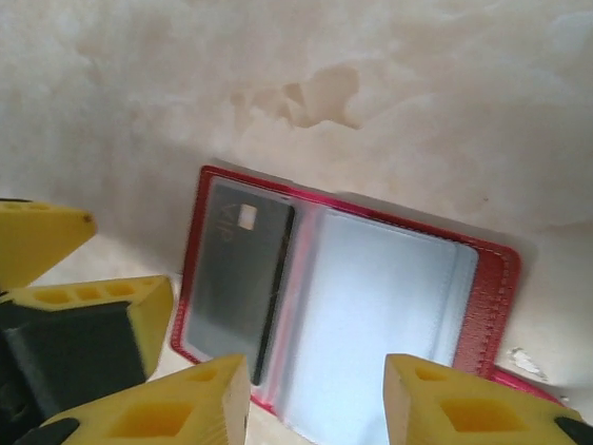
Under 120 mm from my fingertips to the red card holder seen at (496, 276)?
Yes.
